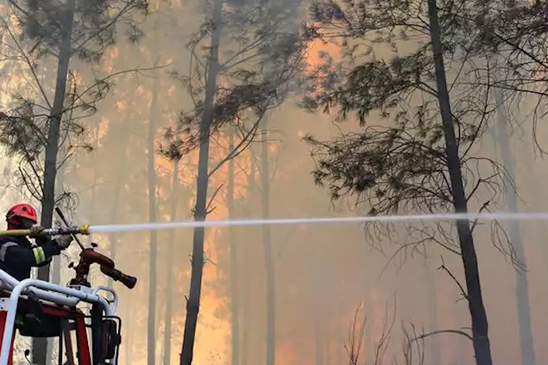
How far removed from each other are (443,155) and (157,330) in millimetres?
22226

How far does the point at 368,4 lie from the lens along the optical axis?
9835 millimetres

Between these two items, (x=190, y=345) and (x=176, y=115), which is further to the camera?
(x=176, y=115)

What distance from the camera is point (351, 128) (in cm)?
1234

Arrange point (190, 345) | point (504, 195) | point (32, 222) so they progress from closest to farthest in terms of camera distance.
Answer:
point (32, 222) → point (190, 345) → point (504, 195)

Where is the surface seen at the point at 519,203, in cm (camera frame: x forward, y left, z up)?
(1979, -735, -60)

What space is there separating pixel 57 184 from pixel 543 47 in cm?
1462

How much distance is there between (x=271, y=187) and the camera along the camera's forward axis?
22.2 meters

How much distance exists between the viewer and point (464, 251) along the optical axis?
8.80 metres

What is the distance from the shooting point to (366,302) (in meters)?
18.2

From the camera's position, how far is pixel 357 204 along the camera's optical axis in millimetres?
10104

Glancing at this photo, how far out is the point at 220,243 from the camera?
79.1ft

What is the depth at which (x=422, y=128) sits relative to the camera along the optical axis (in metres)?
9.40

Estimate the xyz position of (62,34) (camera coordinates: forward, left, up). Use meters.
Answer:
(10.99, 3.61, 2.54)

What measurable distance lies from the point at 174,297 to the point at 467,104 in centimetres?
2062

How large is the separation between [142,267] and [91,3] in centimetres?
1635

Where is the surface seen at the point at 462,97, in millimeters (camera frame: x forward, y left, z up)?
(10232, -2949, 1343)

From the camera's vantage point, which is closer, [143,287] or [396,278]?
[396,278]

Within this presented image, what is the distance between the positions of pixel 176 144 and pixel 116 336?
687cm

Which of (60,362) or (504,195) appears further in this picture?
(504,195)

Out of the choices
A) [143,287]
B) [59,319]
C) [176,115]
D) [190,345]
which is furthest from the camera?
[143,287]

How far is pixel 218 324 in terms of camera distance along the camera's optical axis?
85.7 feet

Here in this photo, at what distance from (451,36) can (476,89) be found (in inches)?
47.8
